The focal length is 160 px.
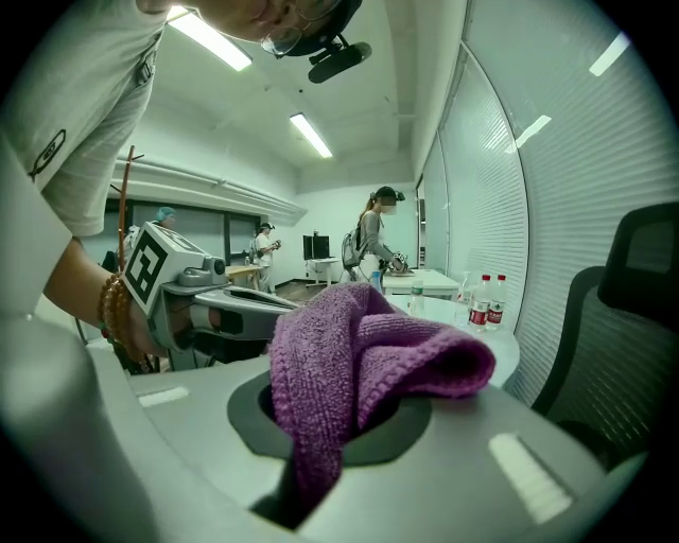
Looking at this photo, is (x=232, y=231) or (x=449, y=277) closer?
(x=449, y=277)

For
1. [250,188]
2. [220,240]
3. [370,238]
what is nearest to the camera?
[370,238]

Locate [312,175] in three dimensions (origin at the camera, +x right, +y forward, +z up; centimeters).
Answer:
(-71.8, 423.5, 262.9)

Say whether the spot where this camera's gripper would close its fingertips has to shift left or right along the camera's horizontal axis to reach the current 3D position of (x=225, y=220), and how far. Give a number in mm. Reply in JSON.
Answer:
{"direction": "left", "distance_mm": 2380}

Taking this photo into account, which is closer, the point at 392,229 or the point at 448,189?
the point at 448,189

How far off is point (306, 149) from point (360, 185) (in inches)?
63.93

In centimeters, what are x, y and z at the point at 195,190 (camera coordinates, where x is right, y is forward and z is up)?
(-230.8, 196.0, 124.7)

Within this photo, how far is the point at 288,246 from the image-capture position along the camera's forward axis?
15.169ft

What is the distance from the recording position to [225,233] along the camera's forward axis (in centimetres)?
299.0

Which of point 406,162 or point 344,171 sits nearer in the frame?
point 406,162

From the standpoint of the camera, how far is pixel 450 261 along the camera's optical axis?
4.830ft

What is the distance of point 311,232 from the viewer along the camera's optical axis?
4.46 m

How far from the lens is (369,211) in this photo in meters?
1.46

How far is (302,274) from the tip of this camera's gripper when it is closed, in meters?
4.73

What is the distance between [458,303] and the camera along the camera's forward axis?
59.5 centimetres

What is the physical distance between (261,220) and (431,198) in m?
3.75

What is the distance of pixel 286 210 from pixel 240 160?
1.88 metres

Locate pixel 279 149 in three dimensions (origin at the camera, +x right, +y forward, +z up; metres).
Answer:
(-1.392, 3.238, 2.840)

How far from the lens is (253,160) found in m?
2.89

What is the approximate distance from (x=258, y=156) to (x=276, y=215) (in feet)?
5.11

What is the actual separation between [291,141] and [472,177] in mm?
3664

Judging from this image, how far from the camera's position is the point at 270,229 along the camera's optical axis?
3125 millimetres

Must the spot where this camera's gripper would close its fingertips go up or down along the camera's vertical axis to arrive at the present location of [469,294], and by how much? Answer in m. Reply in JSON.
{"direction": "down", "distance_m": 0.063}

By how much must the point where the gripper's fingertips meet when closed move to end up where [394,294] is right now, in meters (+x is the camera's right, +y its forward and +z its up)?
(0.442, 1.078, -0.159)

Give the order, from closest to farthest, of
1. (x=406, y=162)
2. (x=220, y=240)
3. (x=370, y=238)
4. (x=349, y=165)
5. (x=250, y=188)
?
(x=370, y=238) → (x=250, y=188) → (x=220, y=240) → (x=406, y=162) → (x=349, y=165)

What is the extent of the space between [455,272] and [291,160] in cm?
458.3

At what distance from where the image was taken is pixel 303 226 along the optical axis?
4539 mm
